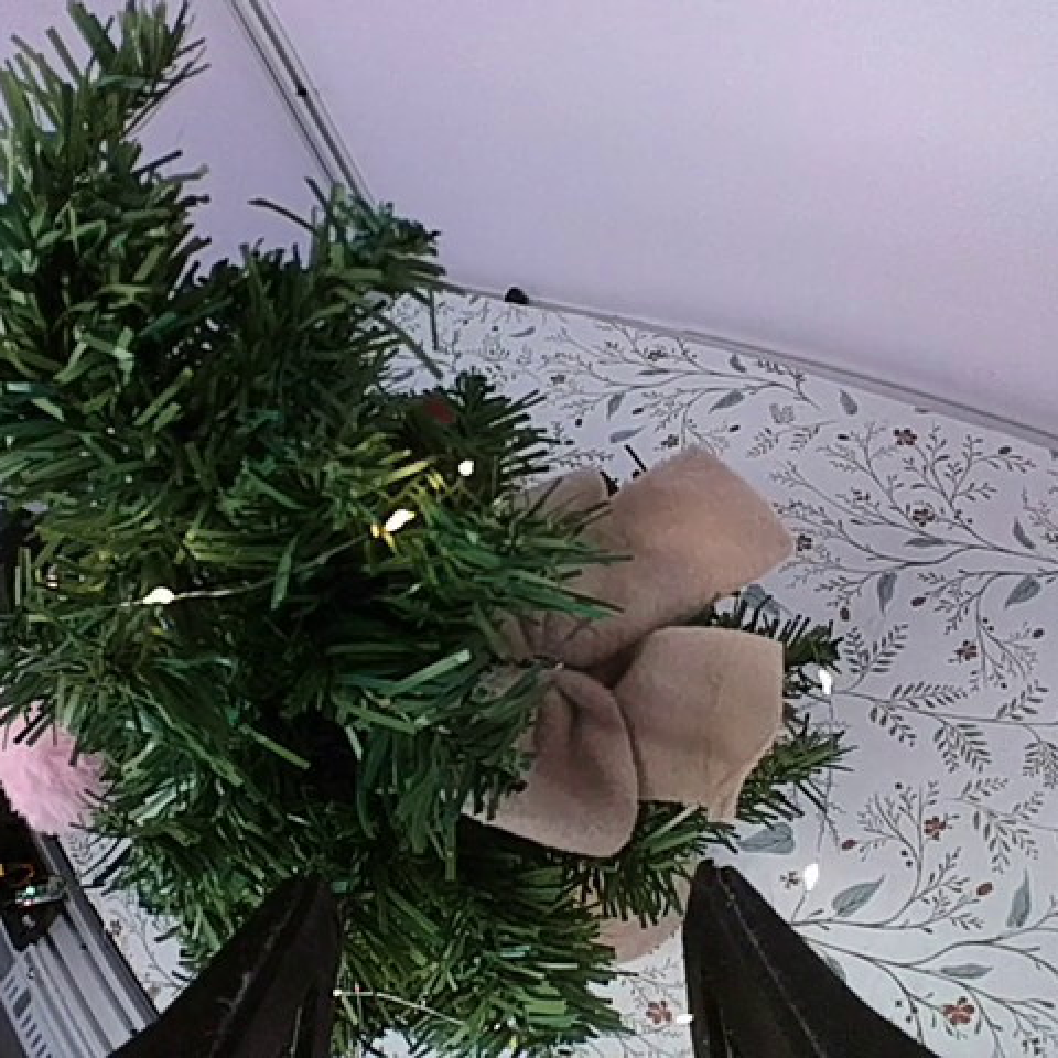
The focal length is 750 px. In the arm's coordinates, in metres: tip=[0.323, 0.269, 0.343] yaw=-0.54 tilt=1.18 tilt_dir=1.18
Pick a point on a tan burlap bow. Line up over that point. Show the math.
Tan burlap bow: at (662, 710)
Where the gripper would land: (619, 963)
Gap right in the picture: about 0.019 m
Gap up in the picture: about 0.050 m
Picture right, in the arm's axes = (cos(yaw), sin(yaw)) = (cos(-0.54), sin(-0.54)) = (0.858, -0.514)
Picture up, in the arm's axes = (-sin(yaw), cos(yaw)) = (0.514, 0.858)
Move = gap right * picture right + gap up * picture up = 0.019 * (0.858, -0.514) + 0.050 * (0.514, 0.858) = (0.042, 0.033) m
Goal = tip + move = (0.323, 0.269) + (0.042, 0.033) = (0.365, 0.302) m
Distance to move = sqrt(0.042^2 + 0.033^2) = 0.053 m
Lined up before the move (within 0.02 m)? 0.053 >= 0.02, so no
